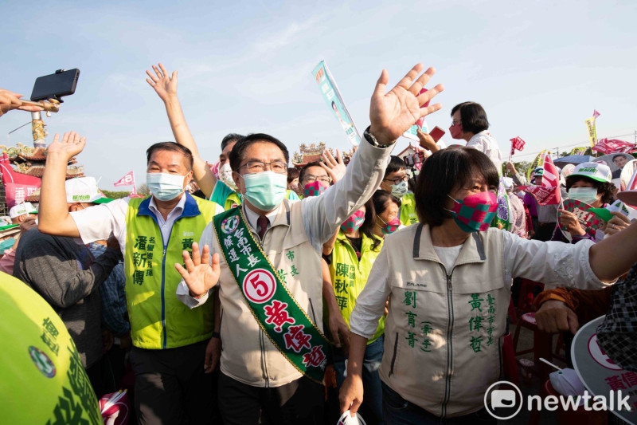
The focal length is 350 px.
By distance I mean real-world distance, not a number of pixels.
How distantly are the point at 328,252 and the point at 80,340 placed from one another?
189 centimetres

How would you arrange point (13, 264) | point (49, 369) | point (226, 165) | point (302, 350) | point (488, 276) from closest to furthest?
point (49, 369), point (488, 276), point (302, 350), point (13, 264), point (226, 165)

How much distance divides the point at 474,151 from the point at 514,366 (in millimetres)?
1107

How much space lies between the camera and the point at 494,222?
11.9 feet

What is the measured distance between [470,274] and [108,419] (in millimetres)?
2532

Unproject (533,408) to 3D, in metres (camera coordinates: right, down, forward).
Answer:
(1.36, 1.24, 2.20)

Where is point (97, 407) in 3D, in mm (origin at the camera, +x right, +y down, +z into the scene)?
(-598, 528, 939)

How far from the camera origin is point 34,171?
30.9 m

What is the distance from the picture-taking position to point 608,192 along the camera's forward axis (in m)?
3.28

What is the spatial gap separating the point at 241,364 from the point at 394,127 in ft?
4.91

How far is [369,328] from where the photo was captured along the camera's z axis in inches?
69.4

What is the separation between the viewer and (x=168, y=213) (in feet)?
8.18

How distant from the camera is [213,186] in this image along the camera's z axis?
3.25m

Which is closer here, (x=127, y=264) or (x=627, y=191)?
(x=627, y=191)

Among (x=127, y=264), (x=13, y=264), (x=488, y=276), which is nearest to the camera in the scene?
(x=488, y=276)

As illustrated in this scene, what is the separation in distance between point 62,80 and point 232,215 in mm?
1545

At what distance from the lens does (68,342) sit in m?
0.89

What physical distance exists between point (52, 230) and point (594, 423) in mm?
3091

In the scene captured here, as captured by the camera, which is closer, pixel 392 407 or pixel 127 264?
pixel 392 407

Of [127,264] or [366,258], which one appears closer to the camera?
[127,264]

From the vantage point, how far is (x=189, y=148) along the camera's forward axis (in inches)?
114

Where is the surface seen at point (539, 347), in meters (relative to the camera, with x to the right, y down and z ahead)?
(1.85, 1.12, 2.90)

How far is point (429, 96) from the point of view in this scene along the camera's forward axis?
1.58 meters
